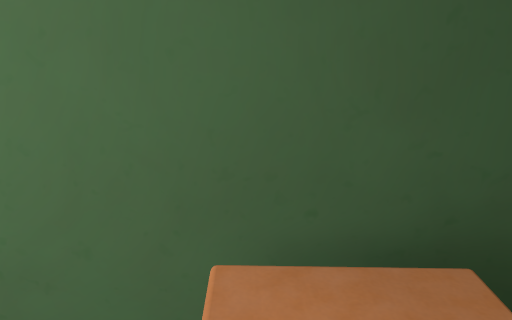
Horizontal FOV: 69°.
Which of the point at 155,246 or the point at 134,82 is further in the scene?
the point at 155,246

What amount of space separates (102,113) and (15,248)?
19.13 inches

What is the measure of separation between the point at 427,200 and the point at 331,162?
0.958 ft

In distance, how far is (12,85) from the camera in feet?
2.949

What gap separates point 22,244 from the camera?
40.97 inches

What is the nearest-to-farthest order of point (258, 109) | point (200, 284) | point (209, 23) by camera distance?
point (209, 23) < point (258, 109) < point (200, 284)

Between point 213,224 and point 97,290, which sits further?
point 97,290

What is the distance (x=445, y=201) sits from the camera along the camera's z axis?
1.012m

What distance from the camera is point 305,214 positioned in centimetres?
102.0

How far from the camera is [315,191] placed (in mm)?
998

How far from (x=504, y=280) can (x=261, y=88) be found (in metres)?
0.919

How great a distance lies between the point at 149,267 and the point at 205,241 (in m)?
0.186

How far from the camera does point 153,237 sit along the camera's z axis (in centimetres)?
103.8

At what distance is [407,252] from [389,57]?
55.3 centimetres

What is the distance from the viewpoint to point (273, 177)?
984 millimetres

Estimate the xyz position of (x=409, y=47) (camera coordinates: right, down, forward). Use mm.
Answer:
(365, -268, 881)

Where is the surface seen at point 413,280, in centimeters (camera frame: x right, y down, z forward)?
(21.4, 16.3, 50.2)

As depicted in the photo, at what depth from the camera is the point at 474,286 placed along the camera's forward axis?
49.3 cm

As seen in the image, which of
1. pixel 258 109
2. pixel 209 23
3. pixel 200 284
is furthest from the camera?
pixel 200 284

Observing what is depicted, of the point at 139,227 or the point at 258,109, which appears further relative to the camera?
the point at 139,227

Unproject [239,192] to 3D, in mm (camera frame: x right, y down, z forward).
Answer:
(-44, 88, 997)

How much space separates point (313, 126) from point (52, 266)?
2.754ft

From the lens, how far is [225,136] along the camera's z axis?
94.6cm
